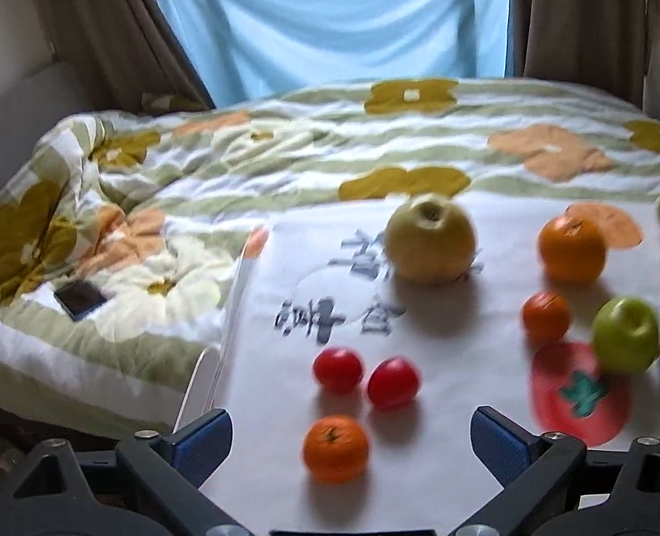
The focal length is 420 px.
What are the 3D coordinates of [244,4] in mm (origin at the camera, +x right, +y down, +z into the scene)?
(-328, -1002, 1361)

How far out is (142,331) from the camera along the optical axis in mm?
605

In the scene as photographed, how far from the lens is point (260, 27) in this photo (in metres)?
1.419

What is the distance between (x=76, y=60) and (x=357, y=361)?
5.612 feet

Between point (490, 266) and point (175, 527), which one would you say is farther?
point (490, 266)

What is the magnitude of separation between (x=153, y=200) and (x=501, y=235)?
83.9 cm

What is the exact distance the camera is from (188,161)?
1035mm

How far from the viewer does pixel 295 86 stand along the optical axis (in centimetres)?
156.5

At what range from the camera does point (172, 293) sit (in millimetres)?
677

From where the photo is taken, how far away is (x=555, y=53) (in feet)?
4.002

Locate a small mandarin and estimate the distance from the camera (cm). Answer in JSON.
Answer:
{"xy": [335, 448], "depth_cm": 21.2}

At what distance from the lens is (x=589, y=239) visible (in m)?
0.284

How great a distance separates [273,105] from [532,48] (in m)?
0.925

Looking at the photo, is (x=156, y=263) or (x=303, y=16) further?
(x=303, y=16)

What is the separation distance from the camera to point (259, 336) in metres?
0.319

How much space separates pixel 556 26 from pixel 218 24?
1.225m

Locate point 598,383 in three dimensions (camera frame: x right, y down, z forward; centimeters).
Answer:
(18.1, 7.3, 23.6)
